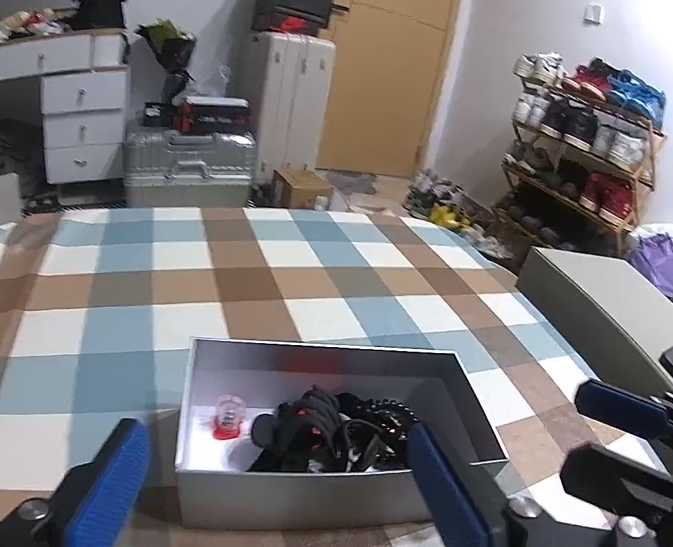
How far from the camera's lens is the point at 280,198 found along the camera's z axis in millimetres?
1597

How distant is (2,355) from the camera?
0.249 m

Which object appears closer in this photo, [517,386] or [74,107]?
[517,386]

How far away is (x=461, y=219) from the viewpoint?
69.25 inches

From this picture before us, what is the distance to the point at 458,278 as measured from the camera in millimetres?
534

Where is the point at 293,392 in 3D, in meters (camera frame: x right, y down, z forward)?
(-0.028, 0.081, 0.271)

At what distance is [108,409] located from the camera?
0.793 feet

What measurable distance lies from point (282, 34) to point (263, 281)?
4.627 ft

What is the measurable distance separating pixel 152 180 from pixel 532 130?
149.6 cm

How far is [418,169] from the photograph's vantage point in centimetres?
258.3

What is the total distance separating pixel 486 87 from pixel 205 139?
1.631 metres

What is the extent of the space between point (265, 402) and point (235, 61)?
2000 millimetres

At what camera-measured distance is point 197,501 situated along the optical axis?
17.1 cm

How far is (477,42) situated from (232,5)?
1.384 meters

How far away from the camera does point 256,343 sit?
0.246 m

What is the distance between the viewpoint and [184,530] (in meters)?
0.185

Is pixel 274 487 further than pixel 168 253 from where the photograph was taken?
No

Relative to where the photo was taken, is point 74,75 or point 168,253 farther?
point 74,75

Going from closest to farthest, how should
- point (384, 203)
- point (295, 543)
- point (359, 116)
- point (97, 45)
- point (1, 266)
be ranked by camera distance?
point (295, 543) < point (1, 266) < point (97, 45) < point (384, 203) < point (359, 116)

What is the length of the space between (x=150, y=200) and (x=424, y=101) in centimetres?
177.2

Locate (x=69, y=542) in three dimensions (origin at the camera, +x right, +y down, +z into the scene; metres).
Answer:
(-0.048, 0.049, 0.051)

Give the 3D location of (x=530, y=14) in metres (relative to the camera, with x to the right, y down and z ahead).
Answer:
(1.067, -1.379, 1.680)

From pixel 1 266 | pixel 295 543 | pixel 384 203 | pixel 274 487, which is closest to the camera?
pixel 274 487
